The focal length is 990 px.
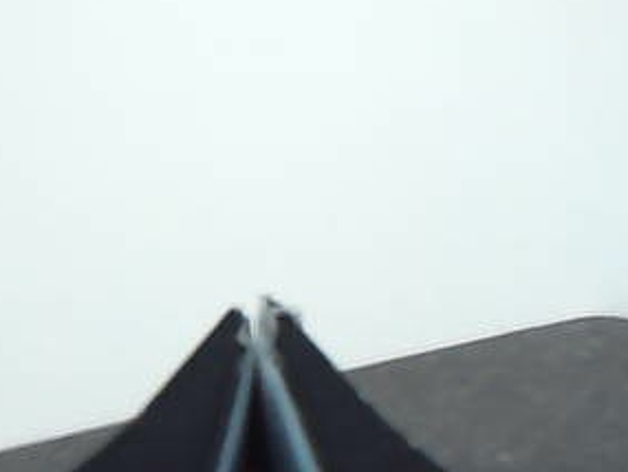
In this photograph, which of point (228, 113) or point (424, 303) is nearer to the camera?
point (228, 113)

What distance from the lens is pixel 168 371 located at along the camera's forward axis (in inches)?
31.61

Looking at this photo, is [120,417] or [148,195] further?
[120,417]

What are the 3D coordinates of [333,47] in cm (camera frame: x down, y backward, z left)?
(-14.4, -75.1, -1.5)

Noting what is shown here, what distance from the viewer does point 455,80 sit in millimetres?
776

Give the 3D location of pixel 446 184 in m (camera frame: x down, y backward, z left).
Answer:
(-0.042, -0.800, -0.106)

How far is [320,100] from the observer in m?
0.76

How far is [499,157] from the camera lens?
0.80 m

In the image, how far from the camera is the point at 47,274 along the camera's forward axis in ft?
2.48

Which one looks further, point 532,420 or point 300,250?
point 300,250

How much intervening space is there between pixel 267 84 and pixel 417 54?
0.12 meters

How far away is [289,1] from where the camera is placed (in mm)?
736

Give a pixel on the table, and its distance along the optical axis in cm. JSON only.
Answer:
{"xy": [536, 406], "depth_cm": 75.7}

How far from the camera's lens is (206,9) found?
28.58 inches

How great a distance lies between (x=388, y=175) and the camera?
0.79 metres

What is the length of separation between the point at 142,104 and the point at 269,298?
0.19m

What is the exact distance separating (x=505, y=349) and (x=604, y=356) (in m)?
0.08

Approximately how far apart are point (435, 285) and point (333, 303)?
0.279 ft
